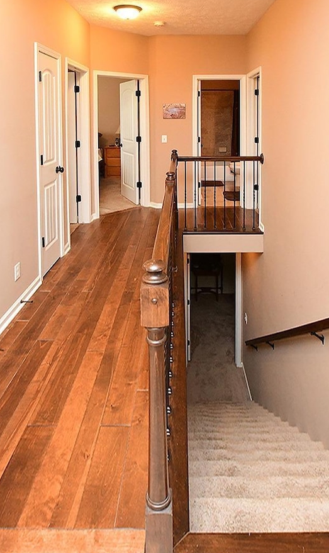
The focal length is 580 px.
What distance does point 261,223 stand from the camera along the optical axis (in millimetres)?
7206

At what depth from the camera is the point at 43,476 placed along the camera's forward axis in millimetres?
2527

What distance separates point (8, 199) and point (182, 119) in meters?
4.85

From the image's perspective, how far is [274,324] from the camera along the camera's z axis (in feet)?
21.0

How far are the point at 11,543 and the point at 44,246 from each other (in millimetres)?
3784

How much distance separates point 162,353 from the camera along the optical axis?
1.84m

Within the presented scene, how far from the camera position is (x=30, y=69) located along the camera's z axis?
4.99 m

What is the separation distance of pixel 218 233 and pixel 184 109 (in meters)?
2.61

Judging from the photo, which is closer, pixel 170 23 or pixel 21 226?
pixel 21 226

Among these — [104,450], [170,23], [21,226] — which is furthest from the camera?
[170,23]

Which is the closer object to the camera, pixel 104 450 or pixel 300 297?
pixel 104 450

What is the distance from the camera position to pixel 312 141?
4648 millimetres

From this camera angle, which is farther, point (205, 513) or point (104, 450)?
point (104, 450)

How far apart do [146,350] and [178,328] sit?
444 millimetres

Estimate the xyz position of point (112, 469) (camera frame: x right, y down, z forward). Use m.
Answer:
(-0.23, 0.84, 2.56)

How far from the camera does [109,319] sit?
4.43m

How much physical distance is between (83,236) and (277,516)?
556 centimetres

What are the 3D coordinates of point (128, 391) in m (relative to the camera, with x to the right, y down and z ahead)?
(-0.21, 0.65, 3.31)

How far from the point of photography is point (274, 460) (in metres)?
3.25

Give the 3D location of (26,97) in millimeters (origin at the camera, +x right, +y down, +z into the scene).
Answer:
(-1168, -1516, 4916)

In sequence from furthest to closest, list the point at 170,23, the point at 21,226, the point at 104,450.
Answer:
the point at 170,23
the point at 21,226
the point at 104,450

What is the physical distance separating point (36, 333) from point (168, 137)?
5301 millimetres

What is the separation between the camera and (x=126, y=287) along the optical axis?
5.24 meters
